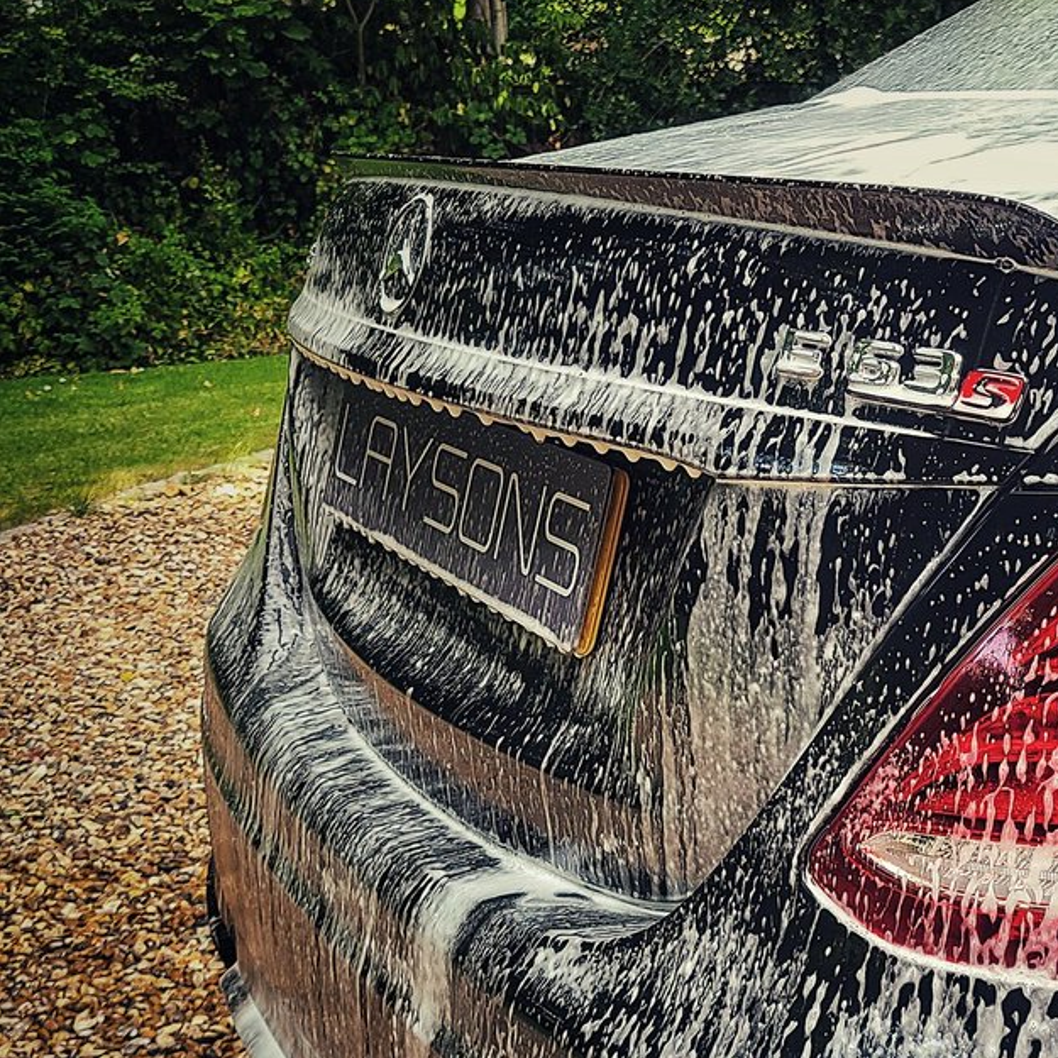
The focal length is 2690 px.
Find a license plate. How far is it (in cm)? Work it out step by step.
Position in the image: (474, 503)
Edges: (300, 373), (605, 576)
Size in pixels = √((605 - 300)² + (576 - 373)²) = 366 px
Real size ≈ 28.3 cm
Distance = focal length · real size / size in pixels = 2690 · 28.3 / 366 = 208.0 cm
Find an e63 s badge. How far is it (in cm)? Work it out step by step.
Position in the image: (903, 374)
Edges: (777, 349), (1023, 402)
Size in pixels = √((1023 - 777)² + (402 - 349)²) = 252 px
Real size ≈ 15.3 cm
Distance = focal length · real size / size in pixels = 2690 · 15.3 / 252 = 163.3 cm
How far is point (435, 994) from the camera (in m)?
1.935
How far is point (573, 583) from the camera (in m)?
1.935
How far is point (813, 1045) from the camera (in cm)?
161.9
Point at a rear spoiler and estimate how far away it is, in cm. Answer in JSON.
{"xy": [818, 212], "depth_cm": 175.1}
